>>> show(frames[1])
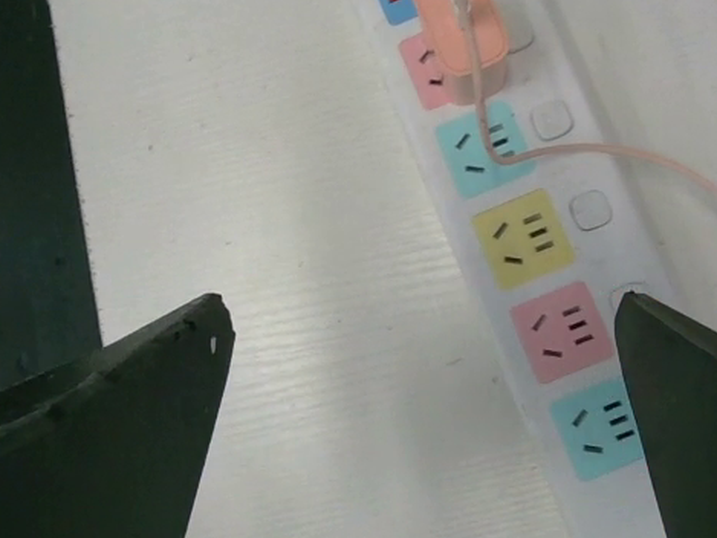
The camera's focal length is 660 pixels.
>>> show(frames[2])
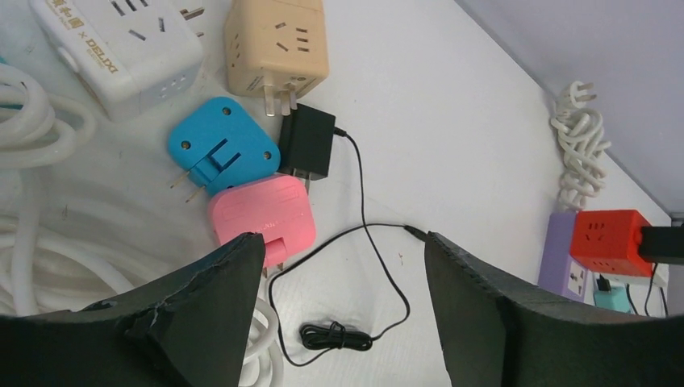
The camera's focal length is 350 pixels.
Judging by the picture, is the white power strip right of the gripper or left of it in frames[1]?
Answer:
right
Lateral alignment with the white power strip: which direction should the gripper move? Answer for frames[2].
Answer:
left
